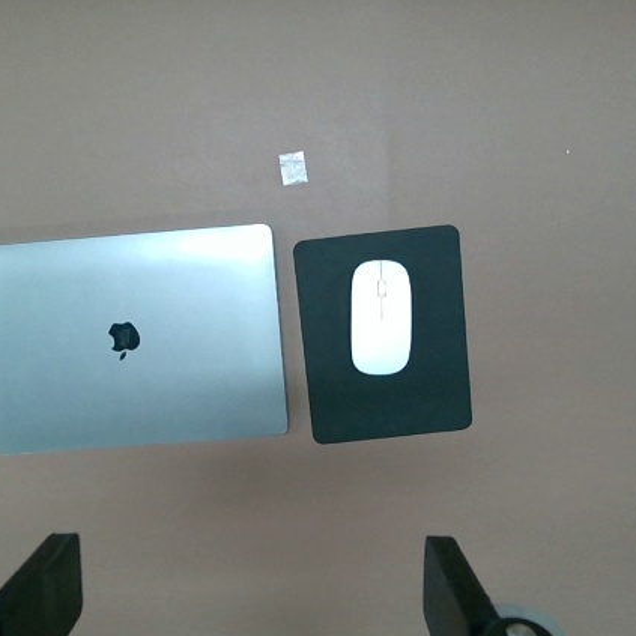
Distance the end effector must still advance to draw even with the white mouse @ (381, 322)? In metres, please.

0.421 metres from the fingertips.

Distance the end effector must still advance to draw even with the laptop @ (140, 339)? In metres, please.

0.415 metres from the fingertips.

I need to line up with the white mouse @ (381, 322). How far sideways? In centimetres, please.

For the white mouse @ (381, 322): 10.0 centimetres to the right.

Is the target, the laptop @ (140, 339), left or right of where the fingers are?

Easy: left.

